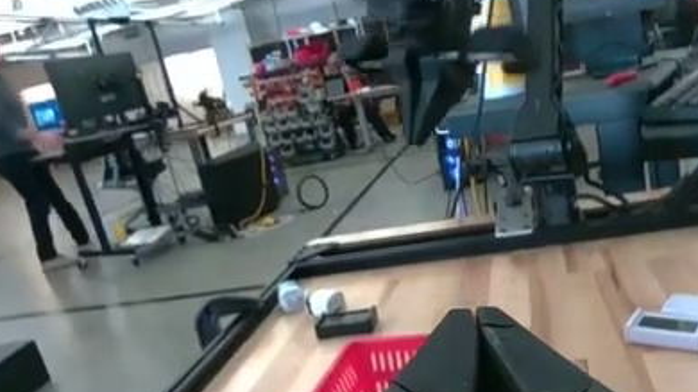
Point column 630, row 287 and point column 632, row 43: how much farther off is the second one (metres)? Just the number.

0.6

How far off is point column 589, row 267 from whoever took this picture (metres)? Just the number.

0.6

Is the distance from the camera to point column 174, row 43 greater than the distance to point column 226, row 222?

Yep

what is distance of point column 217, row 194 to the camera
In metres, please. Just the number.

4.3

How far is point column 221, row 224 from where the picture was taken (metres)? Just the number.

4.4

